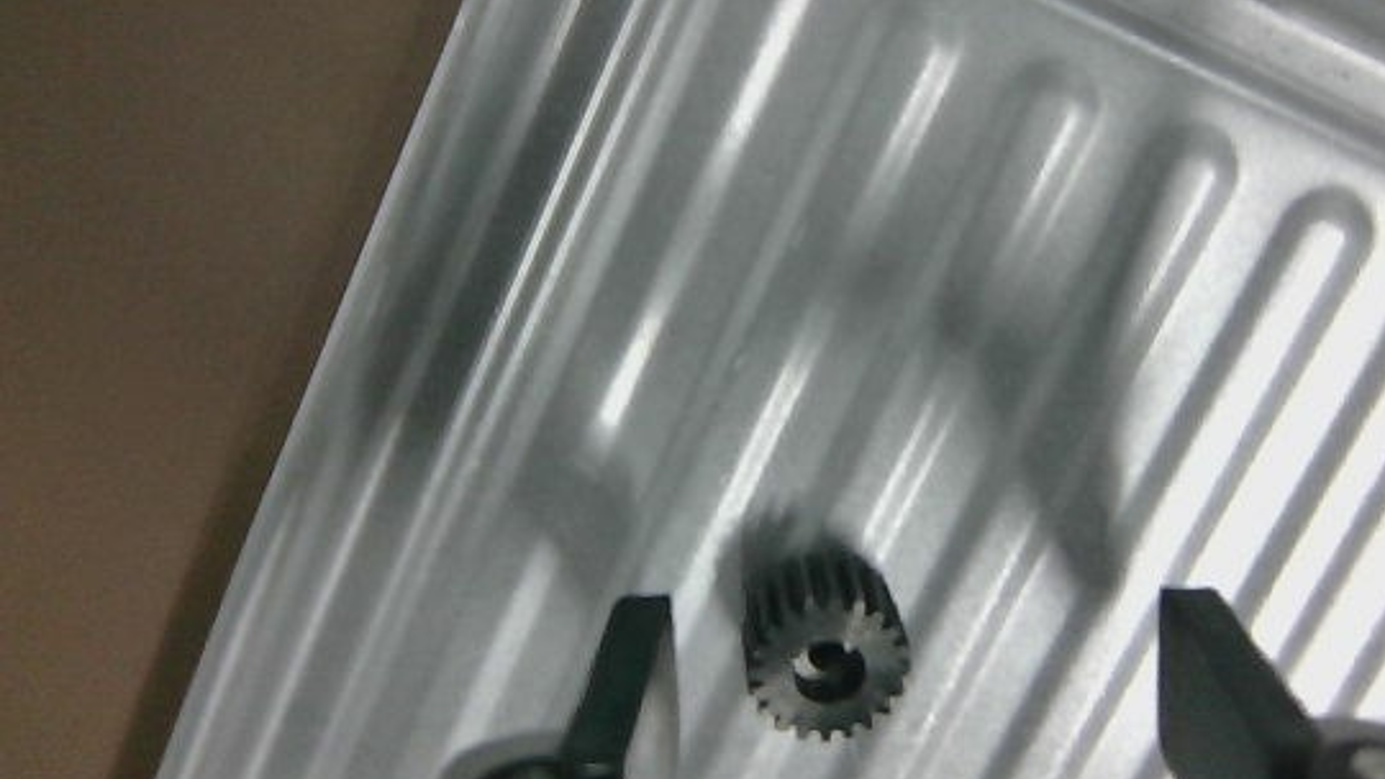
Query: Is the small black toothed bearing gear's width bigger than 4.5 centimeters?
A) No
B) Yes
Result: A
Query: Judging from the image, how far is the metal tray located at (919, 170) from the small black toothed bearing gear located at (824, 636)?
A) 3.8 centimeters
B) 6.0 centimeters
Result: B
